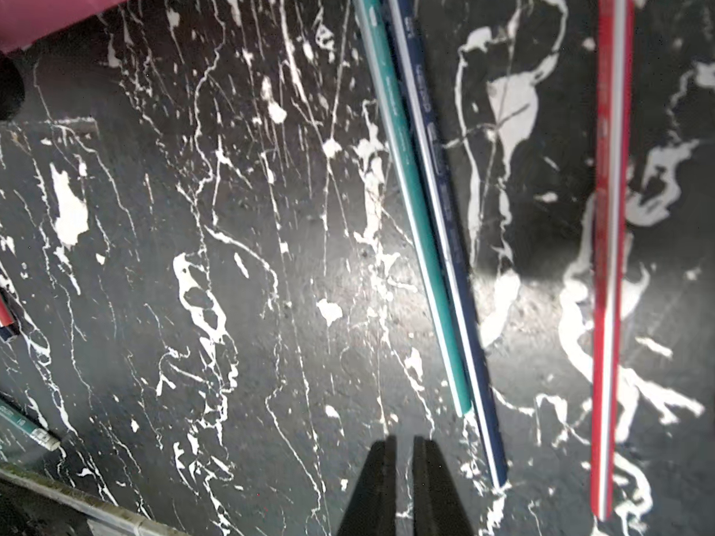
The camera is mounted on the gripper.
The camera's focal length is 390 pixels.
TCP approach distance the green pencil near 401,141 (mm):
57
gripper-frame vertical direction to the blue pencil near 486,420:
down
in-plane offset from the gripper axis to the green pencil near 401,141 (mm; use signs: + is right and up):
[-3, 60]
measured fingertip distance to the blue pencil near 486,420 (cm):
6.0
